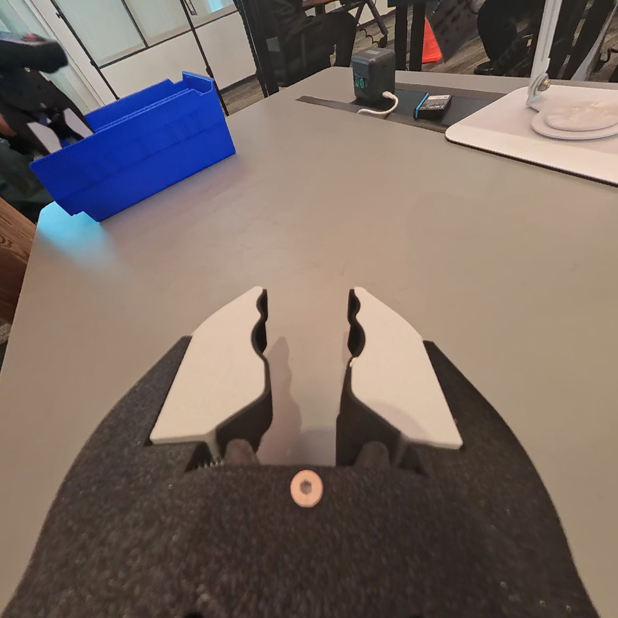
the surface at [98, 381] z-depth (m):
0.23
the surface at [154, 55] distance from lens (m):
3.54
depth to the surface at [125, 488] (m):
0.05
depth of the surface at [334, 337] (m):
0.20
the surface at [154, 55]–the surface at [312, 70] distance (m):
3.05
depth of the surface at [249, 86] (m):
4.03
